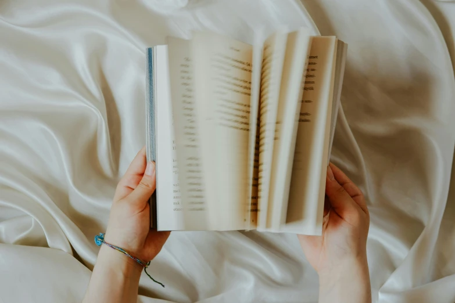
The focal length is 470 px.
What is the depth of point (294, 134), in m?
0.497
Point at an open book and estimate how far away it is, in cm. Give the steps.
Location: (242, 131)
Edges: (193, 228), (301, 28)
Size in the image = √((301 − 193)² + (228 − 28)²) = 227 px
Real size ≈ 24.5 cm
Depth = focal length × real size / size in the image = 470 × 24.5 / 227 = 50.7 cm
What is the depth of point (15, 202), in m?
0.707
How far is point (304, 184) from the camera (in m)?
0.508
